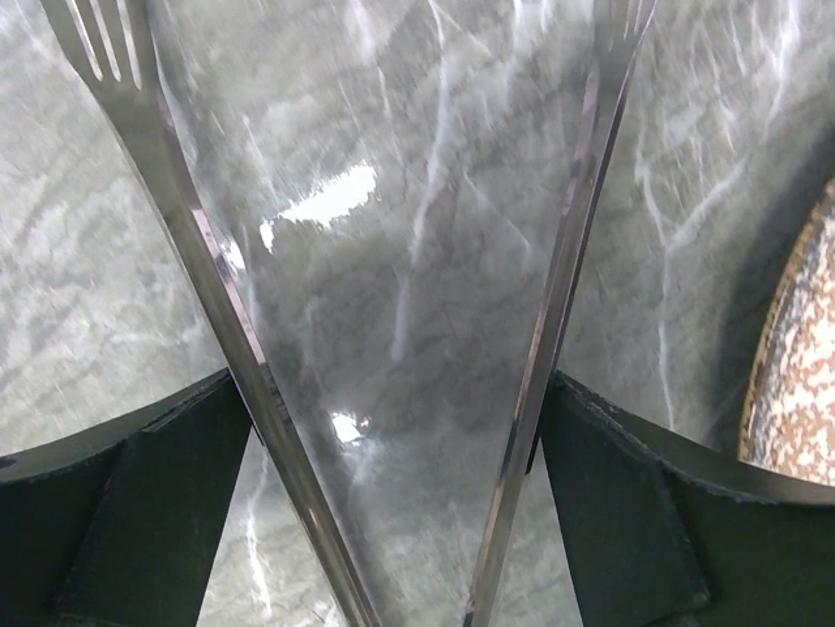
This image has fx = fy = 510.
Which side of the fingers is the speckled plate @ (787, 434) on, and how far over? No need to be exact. Right: 110 mm.
